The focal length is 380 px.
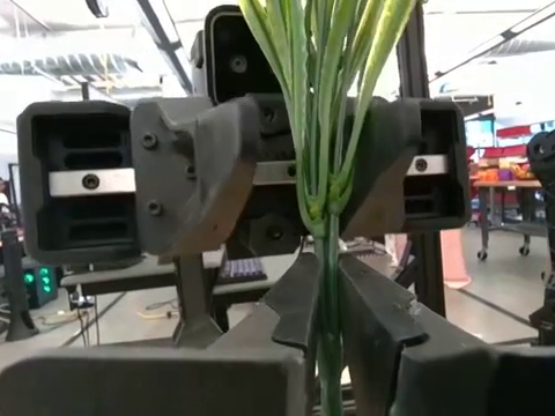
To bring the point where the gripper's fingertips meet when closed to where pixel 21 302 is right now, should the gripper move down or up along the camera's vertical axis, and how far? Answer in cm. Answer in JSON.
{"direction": "down", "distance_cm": 86.4}

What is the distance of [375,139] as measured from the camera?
0.099m

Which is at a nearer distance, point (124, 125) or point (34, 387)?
point (34, 387)

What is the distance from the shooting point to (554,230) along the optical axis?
59.9 centimetres

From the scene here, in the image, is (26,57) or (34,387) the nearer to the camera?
(34,387)

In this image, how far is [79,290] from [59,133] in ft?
3.794

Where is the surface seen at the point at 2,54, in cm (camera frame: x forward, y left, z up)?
(399.4, 284.2, 158.8)

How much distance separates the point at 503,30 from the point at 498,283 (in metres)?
2.799

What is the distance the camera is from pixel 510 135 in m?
4.909

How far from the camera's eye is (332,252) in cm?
10.2

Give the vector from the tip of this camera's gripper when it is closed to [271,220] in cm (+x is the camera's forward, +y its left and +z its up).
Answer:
(5.7, 1.8, 1.5)

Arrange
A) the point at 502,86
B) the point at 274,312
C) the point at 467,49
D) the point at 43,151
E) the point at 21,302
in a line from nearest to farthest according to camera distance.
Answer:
the point at 274,312, the point at 43,151, the point at 21,302, the point at 467,49, the point at 502,86

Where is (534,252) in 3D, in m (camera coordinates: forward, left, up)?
(4.709, -3.367, -0.583)

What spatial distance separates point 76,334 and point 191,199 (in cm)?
387.9

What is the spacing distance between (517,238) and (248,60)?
6.056 m

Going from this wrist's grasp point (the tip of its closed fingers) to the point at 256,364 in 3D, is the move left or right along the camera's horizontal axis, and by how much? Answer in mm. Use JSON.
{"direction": "left", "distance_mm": 17}

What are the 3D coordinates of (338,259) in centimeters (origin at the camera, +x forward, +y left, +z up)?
(10.1, -1.7, -1.4)

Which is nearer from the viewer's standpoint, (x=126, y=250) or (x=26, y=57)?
(x=126, y=250)

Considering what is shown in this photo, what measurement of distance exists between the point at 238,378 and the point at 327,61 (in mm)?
83

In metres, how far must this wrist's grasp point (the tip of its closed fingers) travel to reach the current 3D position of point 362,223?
0.025

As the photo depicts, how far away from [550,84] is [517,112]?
0.557 m

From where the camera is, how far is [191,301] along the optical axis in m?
0.534

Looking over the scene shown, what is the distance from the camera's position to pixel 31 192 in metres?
0.142

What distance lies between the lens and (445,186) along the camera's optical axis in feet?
0.576

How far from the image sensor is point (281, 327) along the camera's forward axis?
0.211ft

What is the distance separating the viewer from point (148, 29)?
268.7 centimetres

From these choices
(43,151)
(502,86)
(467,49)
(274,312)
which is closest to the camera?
(274,312)
